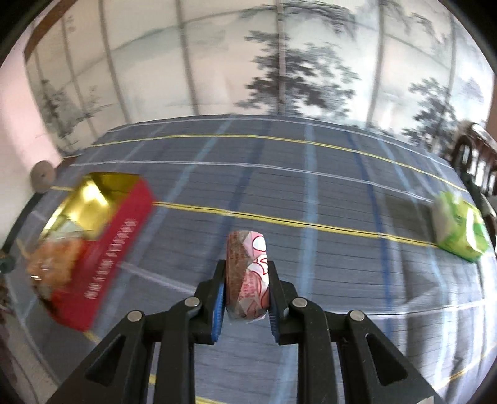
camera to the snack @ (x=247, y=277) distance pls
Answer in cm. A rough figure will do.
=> 9 cm.
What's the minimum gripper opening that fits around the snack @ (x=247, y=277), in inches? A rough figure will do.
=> About 1 in.
